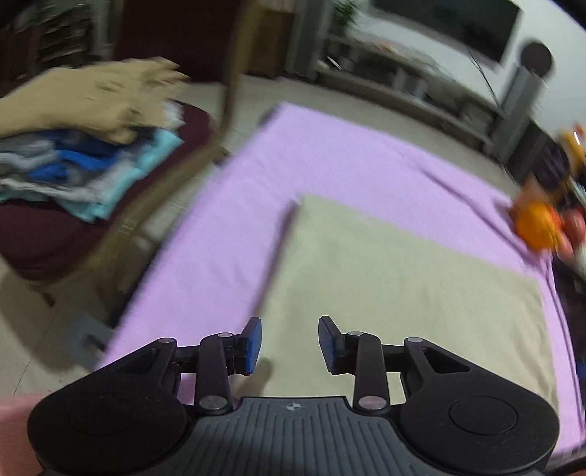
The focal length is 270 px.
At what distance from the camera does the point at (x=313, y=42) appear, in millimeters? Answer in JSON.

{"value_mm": 1669}

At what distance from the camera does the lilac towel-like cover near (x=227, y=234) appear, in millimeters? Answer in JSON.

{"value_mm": 289}

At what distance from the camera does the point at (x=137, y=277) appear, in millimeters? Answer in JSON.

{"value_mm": 254}

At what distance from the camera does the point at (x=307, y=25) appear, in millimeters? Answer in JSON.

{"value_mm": 1564}

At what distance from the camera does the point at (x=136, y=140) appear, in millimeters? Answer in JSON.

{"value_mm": 238}

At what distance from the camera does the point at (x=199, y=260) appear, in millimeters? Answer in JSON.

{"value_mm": 262}

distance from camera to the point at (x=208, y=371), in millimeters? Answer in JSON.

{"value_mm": 75}

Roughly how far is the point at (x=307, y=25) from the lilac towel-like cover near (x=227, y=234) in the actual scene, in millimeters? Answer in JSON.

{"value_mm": 2227}

